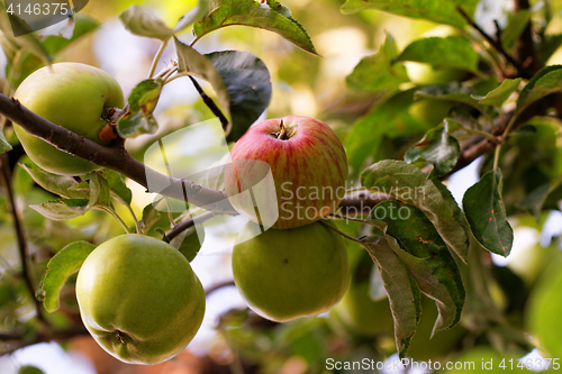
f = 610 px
**how far away is the twig at 496,45 from the green leaf at 425,258
(in mm) Tell me briefly.**
Best guess: 216 millimeters.

**how far away is point 483,231 from the green apple at 139,299
(in mm) Tell me briefly.**
Best guess: 196 millimeters.

**how far away is point 514,64 from point 297,161
(in mm) Tell me briefly.**
Best guess: 240 millimeters.

**Looking at this photo, what's the depth of the twig at 496,45, in mm? Answer in a sentence.**
The camera is 475 millimeters from the twig at 496,45.

**What depth does the camera see point 483,231 at, in mm? Tell me briefly.**
Roughly 351 millimeters.

**Need the closer of point 514,64 and the green leaf at 425,258 to the camera. Answer in a sentence.**
That would be the green leaf at 425,258.

